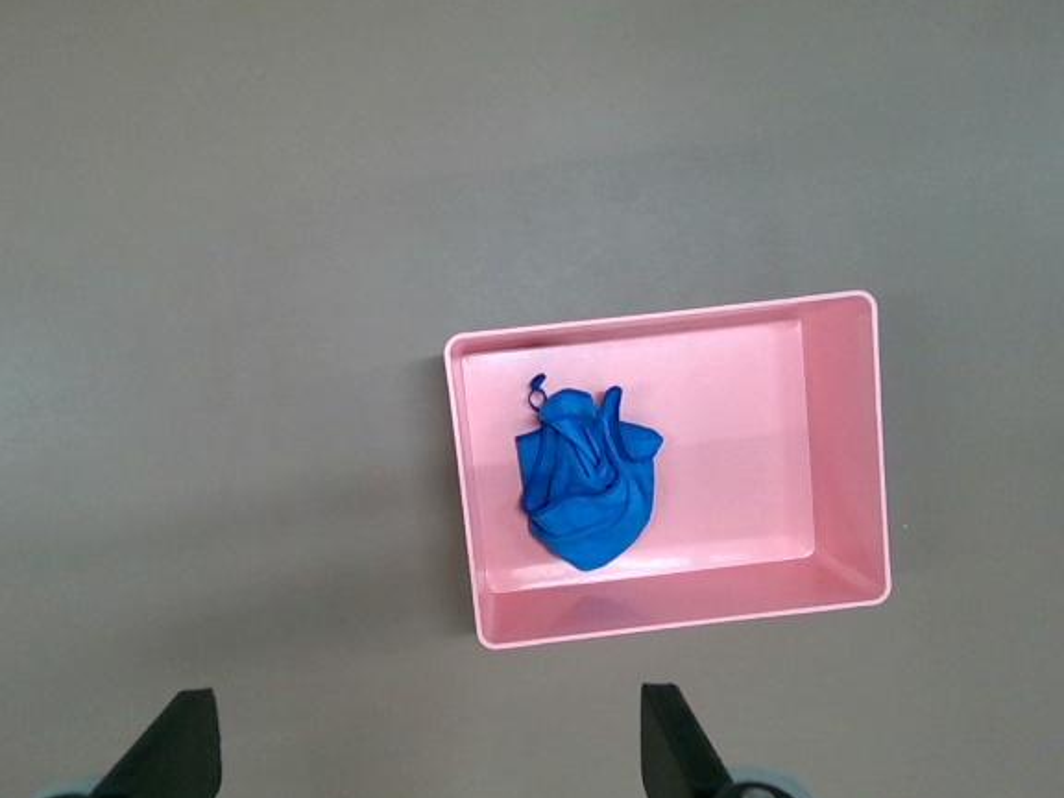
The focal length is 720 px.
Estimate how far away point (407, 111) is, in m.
0.598
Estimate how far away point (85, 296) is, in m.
0.612
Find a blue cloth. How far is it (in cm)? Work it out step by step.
Position in the image: (586, 462)
Endpoints: (570, 562), (594, 405)
Apparent size = sqrt((594 - 570)**2 + (562 - 405)**2) = 159 px
True size ~ 13.9 cm
Distance = focal length * true size / apparent size = 720 * 13.9 / 159 = 62.9 cm
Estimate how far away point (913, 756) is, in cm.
66.7
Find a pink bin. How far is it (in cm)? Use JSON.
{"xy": [758, 394], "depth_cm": 63.0}
